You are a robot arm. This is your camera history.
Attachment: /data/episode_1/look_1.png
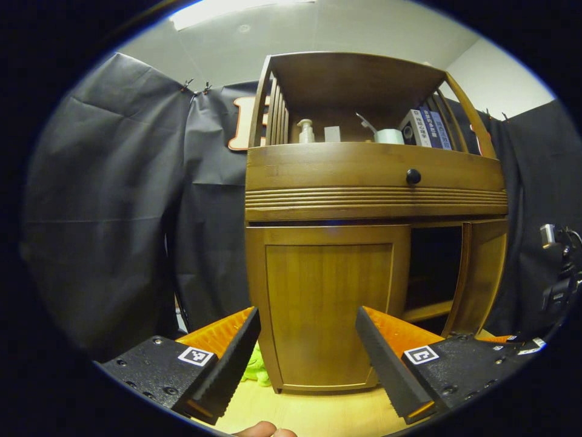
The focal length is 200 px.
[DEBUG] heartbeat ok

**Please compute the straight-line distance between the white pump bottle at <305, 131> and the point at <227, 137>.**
0.38 m

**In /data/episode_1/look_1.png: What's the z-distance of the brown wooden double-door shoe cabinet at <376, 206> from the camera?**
0.28 m

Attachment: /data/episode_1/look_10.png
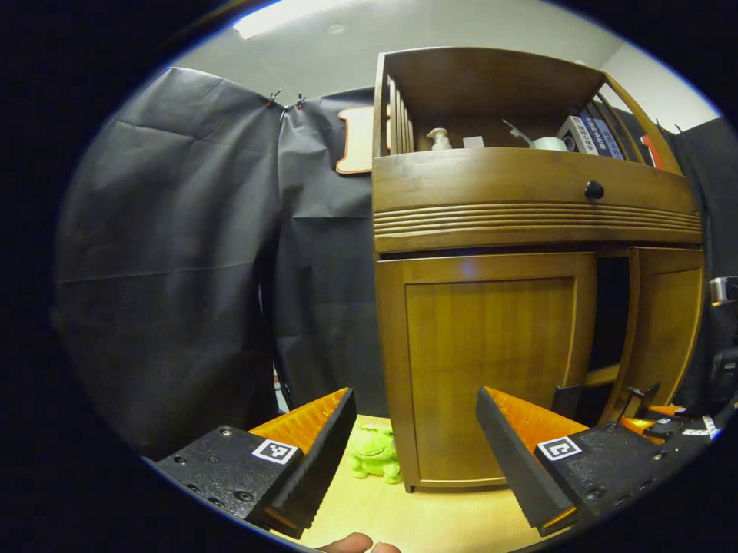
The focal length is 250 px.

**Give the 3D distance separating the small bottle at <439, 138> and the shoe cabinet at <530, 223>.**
0.38 m

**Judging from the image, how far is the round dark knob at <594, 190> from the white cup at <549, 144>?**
0.22 m

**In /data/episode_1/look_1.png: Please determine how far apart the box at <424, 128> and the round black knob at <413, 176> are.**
0.38 m

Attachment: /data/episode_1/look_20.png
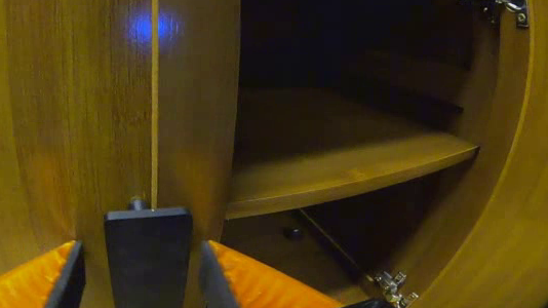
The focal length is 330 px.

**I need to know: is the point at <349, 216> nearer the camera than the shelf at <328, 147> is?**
no

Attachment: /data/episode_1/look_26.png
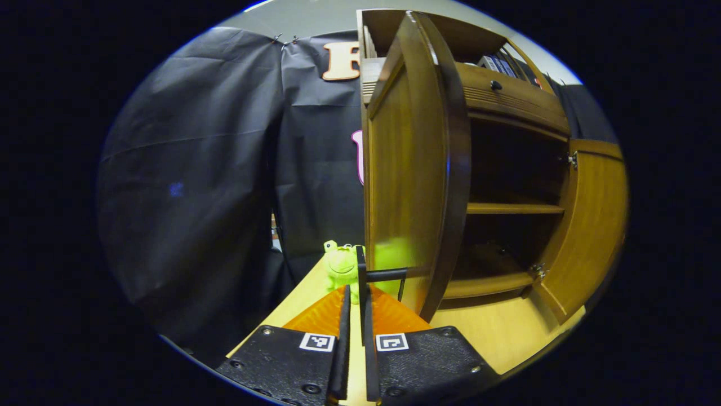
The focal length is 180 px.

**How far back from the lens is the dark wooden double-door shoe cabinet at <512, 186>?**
0.50 m

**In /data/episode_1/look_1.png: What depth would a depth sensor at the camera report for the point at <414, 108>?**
0.54 m

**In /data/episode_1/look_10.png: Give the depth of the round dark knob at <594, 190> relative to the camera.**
0.18 m

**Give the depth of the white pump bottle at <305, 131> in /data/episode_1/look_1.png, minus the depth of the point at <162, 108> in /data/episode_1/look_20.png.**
0.42 m

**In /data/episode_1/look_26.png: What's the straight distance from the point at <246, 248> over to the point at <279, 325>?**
0.30 m

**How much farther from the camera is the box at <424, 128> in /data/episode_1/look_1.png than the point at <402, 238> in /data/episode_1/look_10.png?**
0.17 m

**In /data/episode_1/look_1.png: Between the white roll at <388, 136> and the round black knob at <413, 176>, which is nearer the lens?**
the round black knob

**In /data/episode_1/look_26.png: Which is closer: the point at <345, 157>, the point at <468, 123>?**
the point at <468, 123>

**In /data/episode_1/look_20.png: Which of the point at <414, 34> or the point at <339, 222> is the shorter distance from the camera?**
the point at <414, 34>

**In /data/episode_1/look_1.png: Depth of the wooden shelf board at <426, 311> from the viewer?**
0.27 m

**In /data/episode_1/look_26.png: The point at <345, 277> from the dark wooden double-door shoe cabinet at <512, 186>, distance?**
0.71 m

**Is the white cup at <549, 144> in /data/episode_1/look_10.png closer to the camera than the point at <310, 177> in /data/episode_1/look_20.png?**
no

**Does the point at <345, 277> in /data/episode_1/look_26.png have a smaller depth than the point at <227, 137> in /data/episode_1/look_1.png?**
yes

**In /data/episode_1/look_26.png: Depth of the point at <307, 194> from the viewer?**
0.67 m

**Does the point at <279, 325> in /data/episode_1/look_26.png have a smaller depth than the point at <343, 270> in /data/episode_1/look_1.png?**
no

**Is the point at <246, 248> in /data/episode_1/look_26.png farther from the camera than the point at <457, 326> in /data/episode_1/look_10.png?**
yes

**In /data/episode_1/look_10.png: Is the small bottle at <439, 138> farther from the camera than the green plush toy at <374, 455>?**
yes

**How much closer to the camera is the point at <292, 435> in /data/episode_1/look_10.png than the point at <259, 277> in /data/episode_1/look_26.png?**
0.49 m

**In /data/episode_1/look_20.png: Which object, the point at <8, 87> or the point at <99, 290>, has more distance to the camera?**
the point at <99, 290>

